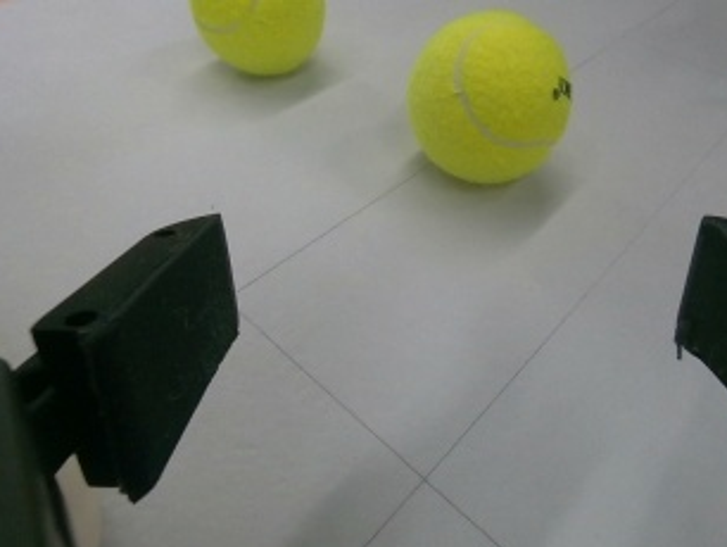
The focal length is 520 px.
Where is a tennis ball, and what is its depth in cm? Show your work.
Pixel: (260, 32)
Endpoints: (205, 38), (317, 38)
Size in pixels = 317 - 205 = 112 px
Physical size: about 5.4 cm
Depth = focal length * physical size / size in pixels = 520 * 5.4 / 112 = 25.1 cm
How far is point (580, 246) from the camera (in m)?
0.204
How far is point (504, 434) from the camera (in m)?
0.149
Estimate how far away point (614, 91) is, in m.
0.288
